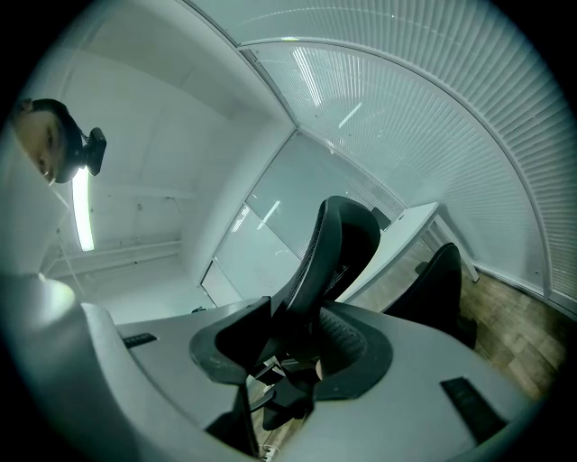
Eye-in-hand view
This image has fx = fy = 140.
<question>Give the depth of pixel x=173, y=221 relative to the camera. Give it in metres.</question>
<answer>2.577 metres</answer>
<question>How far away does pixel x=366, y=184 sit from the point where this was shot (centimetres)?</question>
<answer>133.8 centimetres</answer>
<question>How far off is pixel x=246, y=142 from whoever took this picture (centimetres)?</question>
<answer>192.6 centimetres</answer>
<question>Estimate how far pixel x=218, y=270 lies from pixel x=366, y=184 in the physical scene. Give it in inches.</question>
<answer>108.0 inches</answer>
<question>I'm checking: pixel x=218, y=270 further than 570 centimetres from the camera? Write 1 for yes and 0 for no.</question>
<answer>0</answer>
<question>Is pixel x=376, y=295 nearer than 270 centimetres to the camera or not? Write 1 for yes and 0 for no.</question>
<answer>1</answer>
